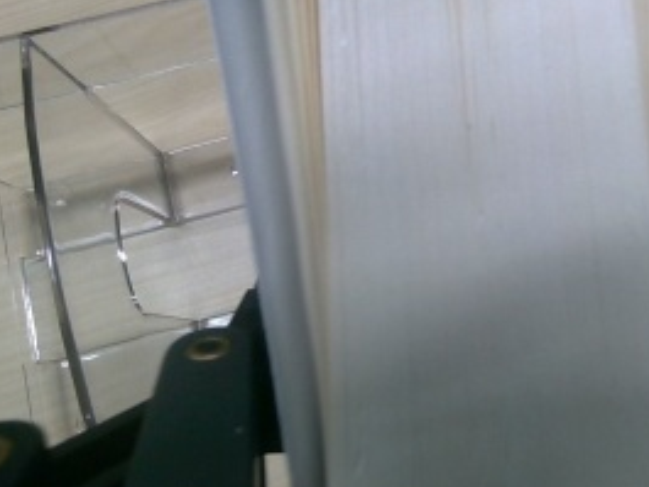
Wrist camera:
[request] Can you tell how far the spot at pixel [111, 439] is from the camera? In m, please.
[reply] 0.074 metres.
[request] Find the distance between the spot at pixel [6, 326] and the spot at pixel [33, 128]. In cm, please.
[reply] 15.9 centimetres.
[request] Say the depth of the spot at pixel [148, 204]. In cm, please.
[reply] 30.7 centimetres.
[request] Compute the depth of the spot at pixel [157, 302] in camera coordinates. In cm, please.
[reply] 29.8 centimetres.
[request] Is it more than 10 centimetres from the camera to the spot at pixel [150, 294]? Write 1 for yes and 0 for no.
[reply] 1
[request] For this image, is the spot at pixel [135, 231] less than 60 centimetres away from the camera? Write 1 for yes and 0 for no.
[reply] 1
